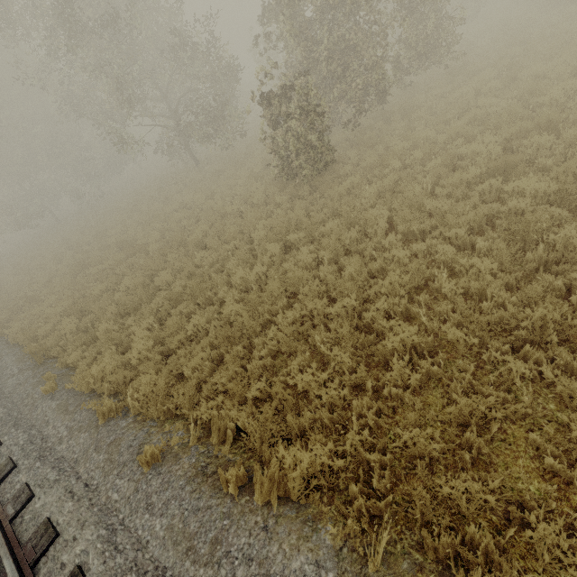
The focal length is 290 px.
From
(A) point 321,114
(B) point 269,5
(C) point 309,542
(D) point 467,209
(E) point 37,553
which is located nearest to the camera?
(C) point 309,542

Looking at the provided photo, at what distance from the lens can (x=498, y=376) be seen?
12.5ft

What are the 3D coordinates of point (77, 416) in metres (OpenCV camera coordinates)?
(-4.56, 2.78, 6.25)

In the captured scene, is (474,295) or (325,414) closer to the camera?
(325,414)

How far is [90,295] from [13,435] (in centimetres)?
645

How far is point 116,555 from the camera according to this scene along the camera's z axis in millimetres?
3701

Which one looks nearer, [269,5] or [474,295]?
[474,295]

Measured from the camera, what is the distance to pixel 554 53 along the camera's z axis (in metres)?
11.1

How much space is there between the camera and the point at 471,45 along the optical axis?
16.7 meters

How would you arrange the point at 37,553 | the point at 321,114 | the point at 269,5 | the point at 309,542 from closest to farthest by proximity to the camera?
the point at 309,542 < the point at 37,553 < the point at 321,114 < the point at 269,5

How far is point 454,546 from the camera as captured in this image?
288 cm

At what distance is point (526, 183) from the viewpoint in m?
5.89

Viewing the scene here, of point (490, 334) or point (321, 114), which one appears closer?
point (490, 334)

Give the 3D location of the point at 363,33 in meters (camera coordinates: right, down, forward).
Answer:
(2.82, -9.55, 10.81)

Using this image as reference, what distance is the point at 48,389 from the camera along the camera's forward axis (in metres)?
7.27

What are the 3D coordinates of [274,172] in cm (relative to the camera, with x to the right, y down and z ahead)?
(-57, -472, 1176)

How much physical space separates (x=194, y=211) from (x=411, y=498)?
13.6 metres

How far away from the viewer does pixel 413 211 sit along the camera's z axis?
6.62 meters

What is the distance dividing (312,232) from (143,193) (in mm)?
22437

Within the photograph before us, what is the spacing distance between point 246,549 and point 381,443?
2.02 m

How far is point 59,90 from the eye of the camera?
769 inches

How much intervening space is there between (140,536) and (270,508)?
1.88 metres
